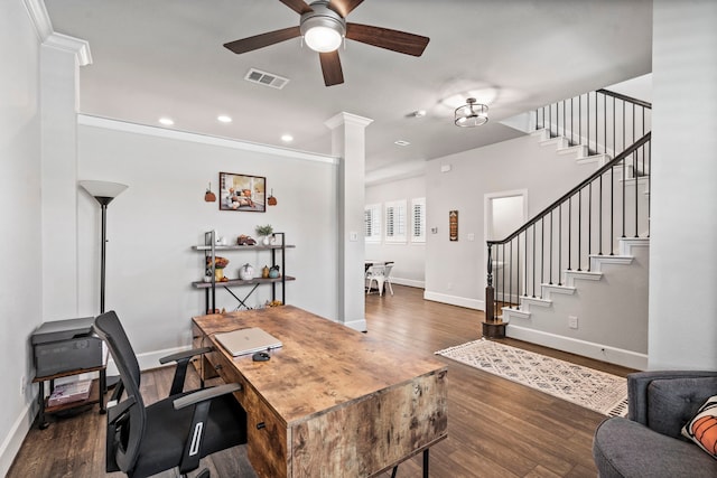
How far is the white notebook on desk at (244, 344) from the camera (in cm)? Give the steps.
Endpoints: (214, 335), (282, 346)
Real size ≈ 37.9 cm
Apparent size = sqrt((282 - 214)^2 + (346 - 335)^2) = 69 px
Focal length ≈ 330 px
Depth = focal length * real size / apparent size = 330 * 37.9 / 69 = 181.3 cm
